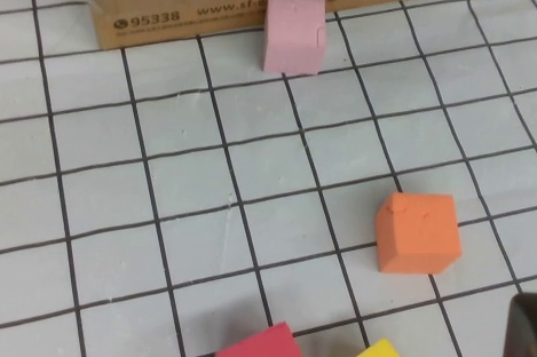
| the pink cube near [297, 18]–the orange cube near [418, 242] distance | 15.7 cm |
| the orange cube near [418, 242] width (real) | 4.6 cm |
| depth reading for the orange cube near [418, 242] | 36.7 cm |
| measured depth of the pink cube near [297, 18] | 42.5 cm |
